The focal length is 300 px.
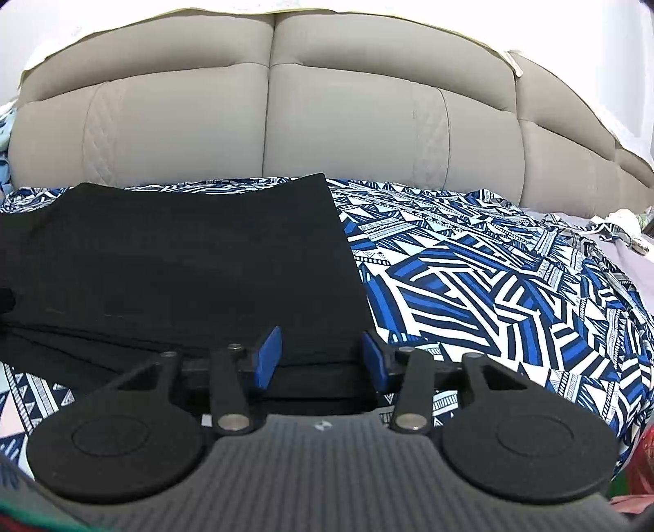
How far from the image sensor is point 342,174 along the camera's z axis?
52.6 centimetres

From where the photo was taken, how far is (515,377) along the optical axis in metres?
0.070

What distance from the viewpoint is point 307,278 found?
181 millimetres

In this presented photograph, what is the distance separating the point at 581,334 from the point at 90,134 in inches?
29.14

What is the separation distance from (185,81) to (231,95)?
9.6 centimetres

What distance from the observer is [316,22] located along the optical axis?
0.470m

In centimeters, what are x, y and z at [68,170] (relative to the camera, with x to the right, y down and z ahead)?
(-48.5, -17.2, 41.4)

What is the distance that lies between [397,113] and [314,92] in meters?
0.158

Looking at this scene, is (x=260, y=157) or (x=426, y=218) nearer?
(x=426, y=218)

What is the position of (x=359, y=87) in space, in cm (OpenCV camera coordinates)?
(6.6, -31.8, 50.2)

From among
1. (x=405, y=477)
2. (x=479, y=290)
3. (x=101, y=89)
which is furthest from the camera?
(x=101, y=89)

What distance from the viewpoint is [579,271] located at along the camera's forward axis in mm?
274

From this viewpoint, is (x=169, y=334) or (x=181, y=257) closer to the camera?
(x=169, y=334)

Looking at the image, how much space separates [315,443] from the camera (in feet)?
0.167

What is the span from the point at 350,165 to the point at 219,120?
0.800 ft

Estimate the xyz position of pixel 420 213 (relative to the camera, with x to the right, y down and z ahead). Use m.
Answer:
(0.113, -0.056, 0.347)

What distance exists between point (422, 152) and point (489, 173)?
6.83 inches

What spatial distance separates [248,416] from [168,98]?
0.557 m

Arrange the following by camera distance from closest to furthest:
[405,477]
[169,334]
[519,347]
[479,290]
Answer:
[405,477] → [169,334] → [519,347] → [479,290]

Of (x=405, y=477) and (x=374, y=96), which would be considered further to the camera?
(x=374, y=96)

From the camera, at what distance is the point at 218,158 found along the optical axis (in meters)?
0.486

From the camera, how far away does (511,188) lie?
0.598 metres

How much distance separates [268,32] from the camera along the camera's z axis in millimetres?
480
